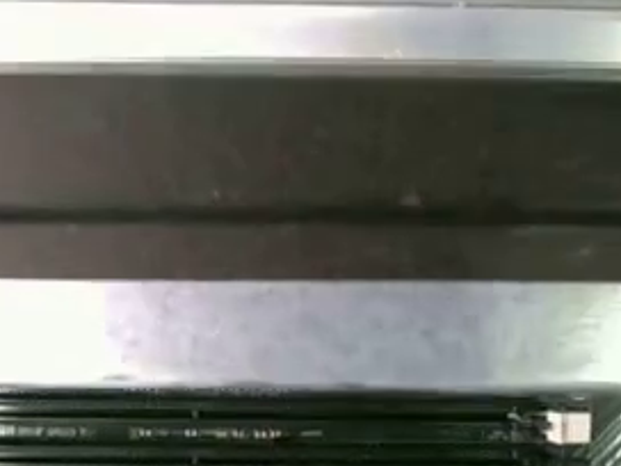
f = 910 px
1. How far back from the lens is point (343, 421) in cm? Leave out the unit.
19.9
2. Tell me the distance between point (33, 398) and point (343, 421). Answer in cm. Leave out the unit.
6.9
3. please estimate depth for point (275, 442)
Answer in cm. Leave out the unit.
20.0
